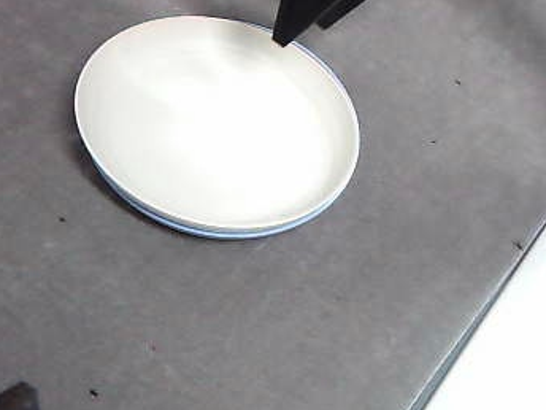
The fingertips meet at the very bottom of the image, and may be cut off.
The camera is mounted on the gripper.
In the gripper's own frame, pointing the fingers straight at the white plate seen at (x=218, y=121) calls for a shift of 67 mm left and 43 mm down.
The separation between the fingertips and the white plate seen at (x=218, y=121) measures 432 mm.
